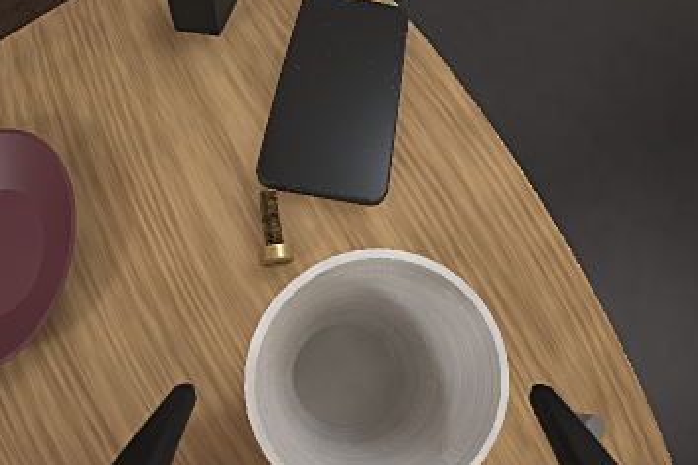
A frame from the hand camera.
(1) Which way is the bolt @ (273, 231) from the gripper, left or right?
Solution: My answer: left.
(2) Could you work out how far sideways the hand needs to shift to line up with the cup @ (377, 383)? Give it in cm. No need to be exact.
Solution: That's 1 cm to the right.
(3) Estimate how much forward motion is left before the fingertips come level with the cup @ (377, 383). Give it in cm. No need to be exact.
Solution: 11 cm more.
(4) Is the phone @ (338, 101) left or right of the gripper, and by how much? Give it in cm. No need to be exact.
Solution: Roughly 1 cm to the left.
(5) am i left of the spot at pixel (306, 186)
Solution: No.
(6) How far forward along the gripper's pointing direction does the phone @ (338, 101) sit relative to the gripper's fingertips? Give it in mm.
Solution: Around 203 mm to go.
